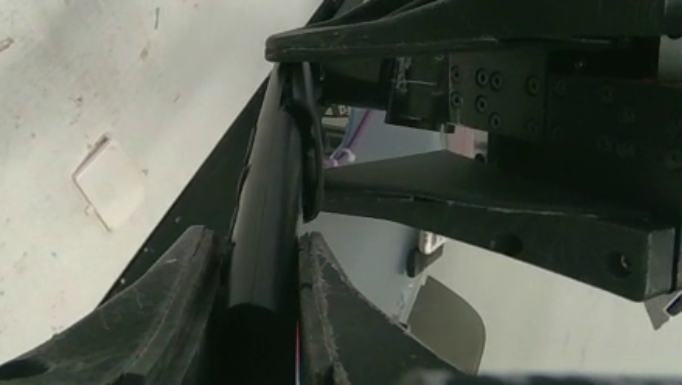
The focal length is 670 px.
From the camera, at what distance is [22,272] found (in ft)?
1.04

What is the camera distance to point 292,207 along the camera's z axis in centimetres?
14.3

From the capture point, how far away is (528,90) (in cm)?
23.2

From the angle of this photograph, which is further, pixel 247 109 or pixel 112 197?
pixel 247 109

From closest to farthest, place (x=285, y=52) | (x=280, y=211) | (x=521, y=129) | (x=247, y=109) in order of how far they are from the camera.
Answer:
1. (x=280, y=211)
2. (x=285, y=52)
3. (x=521, y=129)
4. (x=247, y=109)

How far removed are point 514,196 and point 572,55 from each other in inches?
1.88

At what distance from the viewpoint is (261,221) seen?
0.430 feet

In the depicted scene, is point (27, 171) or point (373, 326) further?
point (27, 171)

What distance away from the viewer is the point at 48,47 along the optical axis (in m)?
0.30

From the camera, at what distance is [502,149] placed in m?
0.25

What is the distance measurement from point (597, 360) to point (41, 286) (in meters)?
2.42

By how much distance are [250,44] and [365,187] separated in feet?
0.91

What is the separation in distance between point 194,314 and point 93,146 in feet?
0.91

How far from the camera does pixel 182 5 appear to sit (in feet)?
1.28

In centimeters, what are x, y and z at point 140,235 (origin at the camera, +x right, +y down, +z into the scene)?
(-12.1, 2.6, 39.7)

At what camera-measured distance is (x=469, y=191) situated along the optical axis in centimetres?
22.2

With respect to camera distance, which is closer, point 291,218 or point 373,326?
point 373,326

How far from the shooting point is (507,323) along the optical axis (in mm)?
2596

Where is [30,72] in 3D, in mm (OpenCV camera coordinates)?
(-144, -56, 298)

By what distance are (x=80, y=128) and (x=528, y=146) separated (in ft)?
0.73

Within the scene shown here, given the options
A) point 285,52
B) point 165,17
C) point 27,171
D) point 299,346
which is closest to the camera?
point 299,346

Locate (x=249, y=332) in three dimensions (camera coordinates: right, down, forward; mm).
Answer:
(-14, 21, 101)
